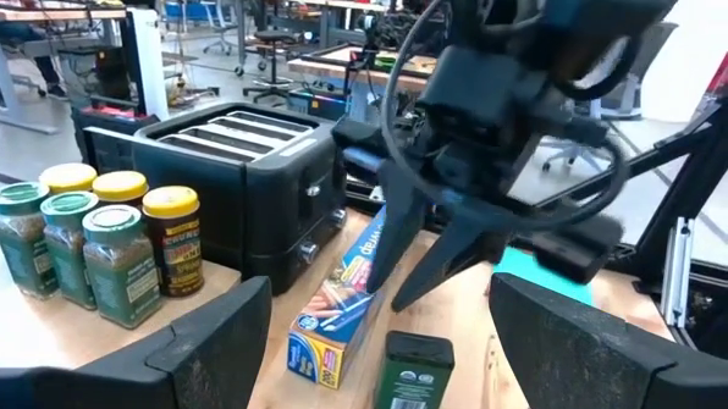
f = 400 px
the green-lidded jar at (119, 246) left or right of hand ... left
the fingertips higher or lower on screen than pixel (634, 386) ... higher
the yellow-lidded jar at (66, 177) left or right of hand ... left
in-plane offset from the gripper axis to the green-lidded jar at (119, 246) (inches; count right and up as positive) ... [-7.8, -3.0]
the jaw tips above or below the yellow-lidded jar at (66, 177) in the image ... below
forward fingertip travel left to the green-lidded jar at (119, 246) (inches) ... 8.2
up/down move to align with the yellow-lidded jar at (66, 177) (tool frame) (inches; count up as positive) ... -1.4
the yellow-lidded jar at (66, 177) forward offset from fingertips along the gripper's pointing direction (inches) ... 11.2
